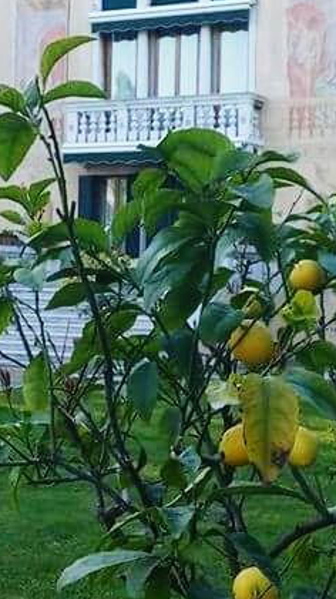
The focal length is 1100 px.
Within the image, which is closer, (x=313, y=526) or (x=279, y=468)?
(x=279, y=468)

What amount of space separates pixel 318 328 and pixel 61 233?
0.48 m

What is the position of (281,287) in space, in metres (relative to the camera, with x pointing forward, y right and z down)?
(2.01, 0.21, -0.02)

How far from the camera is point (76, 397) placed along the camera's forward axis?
2.09m

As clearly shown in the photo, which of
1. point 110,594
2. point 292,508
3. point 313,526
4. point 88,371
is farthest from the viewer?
point 292,508

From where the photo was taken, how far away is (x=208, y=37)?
1920cm

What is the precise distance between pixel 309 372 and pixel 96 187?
727 inches

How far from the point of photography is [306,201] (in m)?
16.8

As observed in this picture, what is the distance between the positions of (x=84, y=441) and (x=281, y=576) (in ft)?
1.80

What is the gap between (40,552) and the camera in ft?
18.9

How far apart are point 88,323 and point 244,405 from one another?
1.83 feet

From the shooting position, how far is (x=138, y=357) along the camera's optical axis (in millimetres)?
1726

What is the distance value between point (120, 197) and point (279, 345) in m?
17.8

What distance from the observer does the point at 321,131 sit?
18.1 m

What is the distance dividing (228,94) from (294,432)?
683 inches

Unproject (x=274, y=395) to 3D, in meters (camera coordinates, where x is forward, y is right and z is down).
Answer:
(1.33, 0.13, 0.11)

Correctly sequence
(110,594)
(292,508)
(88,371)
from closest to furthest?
(88,371) < (110,594) < (292,508)

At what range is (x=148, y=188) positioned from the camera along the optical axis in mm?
1621

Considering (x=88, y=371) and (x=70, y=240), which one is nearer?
(x=70, y=240)

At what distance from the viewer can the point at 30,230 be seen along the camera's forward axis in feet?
6.64

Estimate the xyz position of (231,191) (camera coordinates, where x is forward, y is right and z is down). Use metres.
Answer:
(1.47, 0.08, -0.14)

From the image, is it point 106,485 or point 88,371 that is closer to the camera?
point 106,485

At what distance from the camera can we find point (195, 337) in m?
1.59
